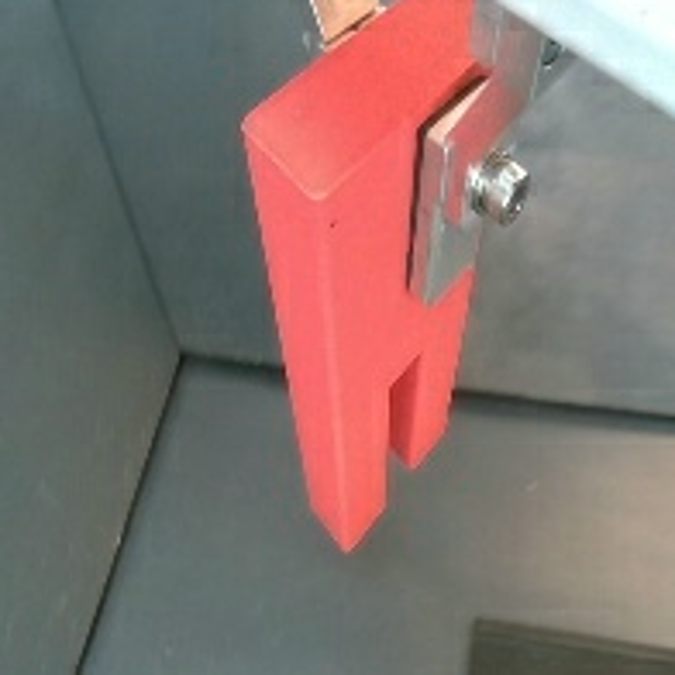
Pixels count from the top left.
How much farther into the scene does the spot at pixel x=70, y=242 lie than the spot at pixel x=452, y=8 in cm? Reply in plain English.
Depth-wise, the spot at pixel x=70, y=242 exceeds the spot at pixel x=452, y=8 by 20.8 cm.

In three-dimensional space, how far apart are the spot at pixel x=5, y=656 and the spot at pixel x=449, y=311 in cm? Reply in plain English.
The estimated distance from the spot at pixel x=449, y=311 to the spot at pixel x=5, y=656 is 25.2 cm.

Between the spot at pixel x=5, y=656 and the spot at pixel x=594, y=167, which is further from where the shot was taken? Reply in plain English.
In terms of distance to the camera, between the spot at pixel x=594, y=167 and the spot at pixel x=5, y=656 the larger belongs to the spot at pixel x=594, y=167.

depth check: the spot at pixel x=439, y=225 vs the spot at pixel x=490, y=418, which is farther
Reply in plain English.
When the spot at pixel x=439, y=225 and the spot at pixel x=490, y=418 are compared by camera distance, the farther is the spot at pixel x=490, y=418.

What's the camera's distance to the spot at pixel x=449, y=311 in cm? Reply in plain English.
From the lens, the spot at pixel x=449, y=311 is about 19.1 cm away.

